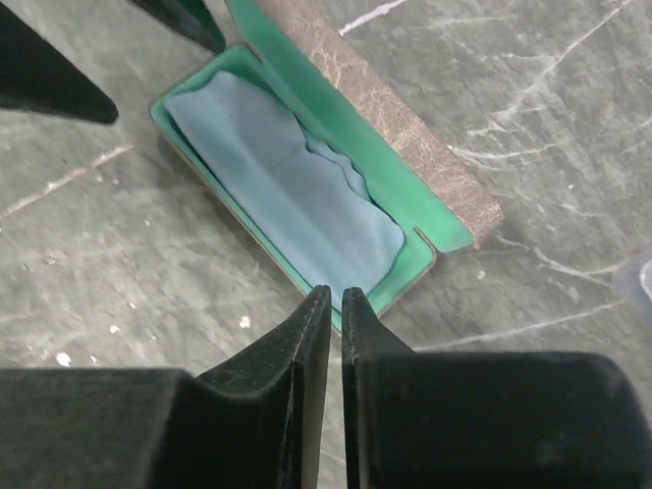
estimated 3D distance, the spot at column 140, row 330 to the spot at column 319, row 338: 167mm
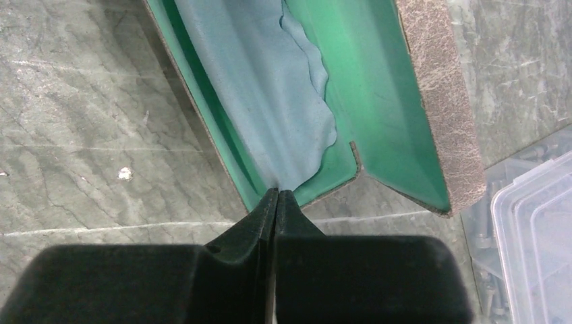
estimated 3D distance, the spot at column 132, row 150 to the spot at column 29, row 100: 45mm
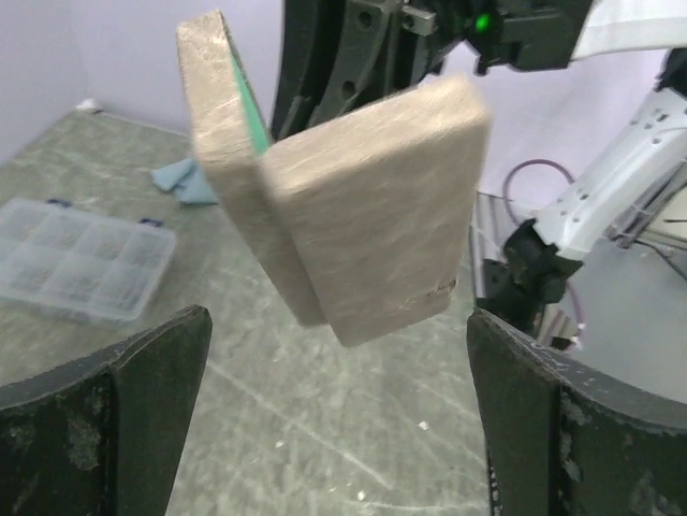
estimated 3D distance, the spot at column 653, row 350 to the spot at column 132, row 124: 906mm
